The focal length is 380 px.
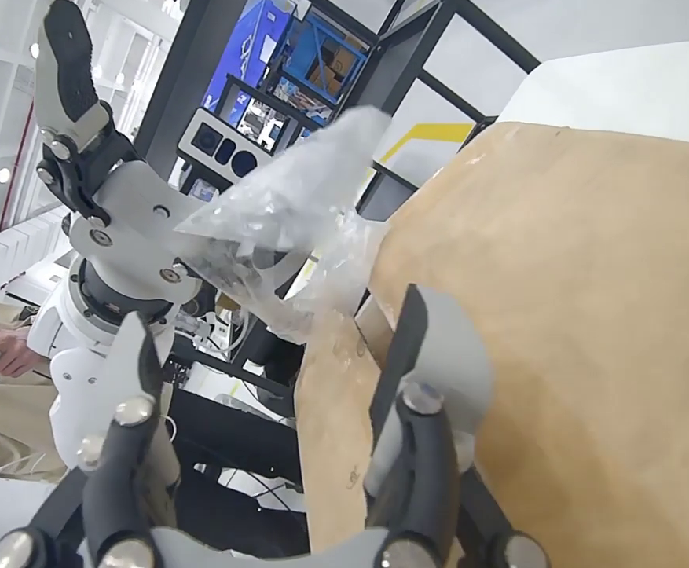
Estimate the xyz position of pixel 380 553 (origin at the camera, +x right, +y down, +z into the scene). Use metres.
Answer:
(0.005, 0.043, 0.060)

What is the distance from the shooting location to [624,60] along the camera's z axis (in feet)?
1.347

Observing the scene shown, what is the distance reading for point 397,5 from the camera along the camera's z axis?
382.1 cm

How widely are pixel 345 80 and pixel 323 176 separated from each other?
4.027 meters

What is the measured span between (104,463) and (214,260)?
0.450 ft

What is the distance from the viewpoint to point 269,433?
3.097 ft

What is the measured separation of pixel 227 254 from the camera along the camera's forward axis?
191 millimetres

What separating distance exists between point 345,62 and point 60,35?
4.103m

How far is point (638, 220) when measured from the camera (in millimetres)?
136

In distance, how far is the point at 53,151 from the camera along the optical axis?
14.6cm

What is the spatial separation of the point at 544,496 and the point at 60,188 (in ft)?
0.743

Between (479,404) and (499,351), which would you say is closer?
(479,404)

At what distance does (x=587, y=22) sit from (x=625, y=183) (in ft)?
6.023

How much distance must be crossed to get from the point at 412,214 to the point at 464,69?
2313 mm

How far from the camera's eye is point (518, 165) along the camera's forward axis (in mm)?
198

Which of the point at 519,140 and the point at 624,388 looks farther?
the point at 519,140

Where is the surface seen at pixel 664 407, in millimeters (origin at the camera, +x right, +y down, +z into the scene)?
(80, 32, 104)

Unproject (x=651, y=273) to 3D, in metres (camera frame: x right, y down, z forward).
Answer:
(0.090, -0.002, 0.123)

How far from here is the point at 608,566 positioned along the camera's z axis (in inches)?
3.70

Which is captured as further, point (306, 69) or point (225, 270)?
point (306, 69)

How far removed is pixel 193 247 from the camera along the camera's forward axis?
0.625 ft

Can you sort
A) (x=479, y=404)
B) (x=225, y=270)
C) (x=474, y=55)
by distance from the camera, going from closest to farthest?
(x=479, y=404), (x=225, y=270), (x=474, y=55)

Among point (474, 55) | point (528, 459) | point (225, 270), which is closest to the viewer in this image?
point (528, 459)
